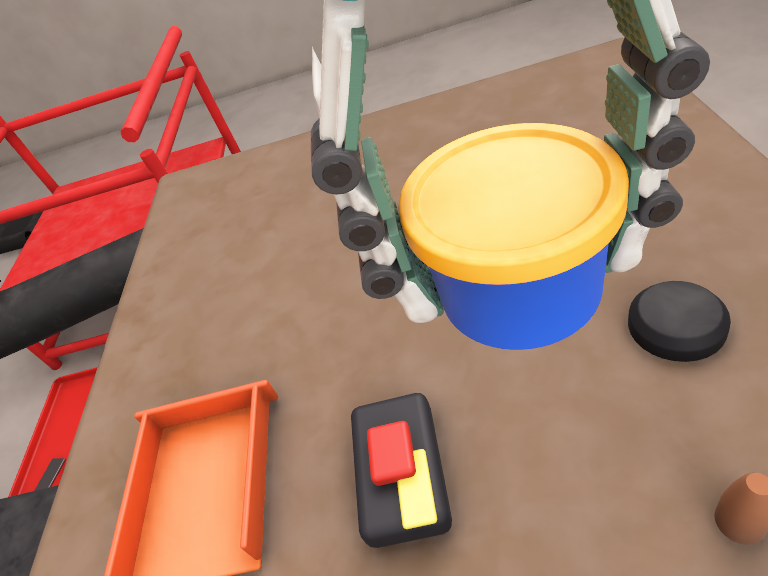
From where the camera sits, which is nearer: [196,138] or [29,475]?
[29,475]

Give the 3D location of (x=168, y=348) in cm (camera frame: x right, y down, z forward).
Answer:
(-21.6, 6.1, 55.0)

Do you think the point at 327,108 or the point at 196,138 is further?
the point at 196,138

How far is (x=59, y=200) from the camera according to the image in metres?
1.35

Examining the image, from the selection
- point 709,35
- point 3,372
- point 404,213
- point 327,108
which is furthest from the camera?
point 709,35

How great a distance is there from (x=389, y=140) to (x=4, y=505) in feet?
4.17

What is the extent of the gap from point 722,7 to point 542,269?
274.6cm

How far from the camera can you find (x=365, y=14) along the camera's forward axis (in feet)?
9.01

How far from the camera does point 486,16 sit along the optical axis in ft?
9.17

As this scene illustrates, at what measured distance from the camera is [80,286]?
3.005 feet

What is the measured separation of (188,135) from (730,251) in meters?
2.71

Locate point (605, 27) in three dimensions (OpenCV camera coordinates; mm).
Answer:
(966, -1136, 2395)

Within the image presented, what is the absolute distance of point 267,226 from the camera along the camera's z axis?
650 millimetres

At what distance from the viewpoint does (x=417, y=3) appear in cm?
273.5

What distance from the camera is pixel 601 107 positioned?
2.102 ft

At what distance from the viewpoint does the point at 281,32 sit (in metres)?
2.76

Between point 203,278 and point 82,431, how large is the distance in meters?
0.20

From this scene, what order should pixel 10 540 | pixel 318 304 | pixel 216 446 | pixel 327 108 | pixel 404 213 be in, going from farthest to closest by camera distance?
pixel 10 540
pixel 318 304
pixel 216 446
pixel 404 213
pixel 327 108

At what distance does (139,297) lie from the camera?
62.0 centimetres

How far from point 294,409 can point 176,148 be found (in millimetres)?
2530

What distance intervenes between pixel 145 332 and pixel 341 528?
31.9cm

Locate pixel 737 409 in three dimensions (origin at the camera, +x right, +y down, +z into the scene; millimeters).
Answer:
(235, 81, 366)

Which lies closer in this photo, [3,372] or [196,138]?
[3,372]
